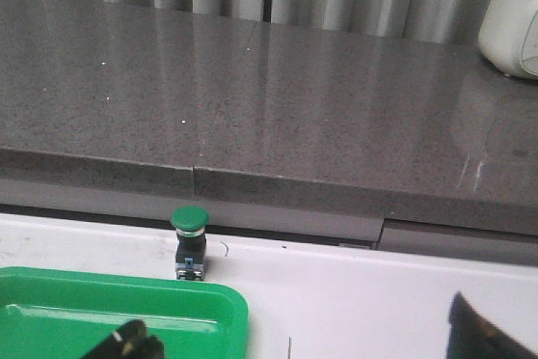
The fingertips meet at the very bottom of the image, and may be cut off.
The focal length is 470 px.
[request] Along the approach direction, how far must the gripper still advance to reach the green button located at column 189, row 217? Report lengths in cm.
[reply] 35.3
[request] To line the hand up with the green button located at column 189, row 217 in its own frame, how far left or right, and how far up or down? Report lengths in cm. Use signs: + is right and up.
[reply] -11.0, -9.5
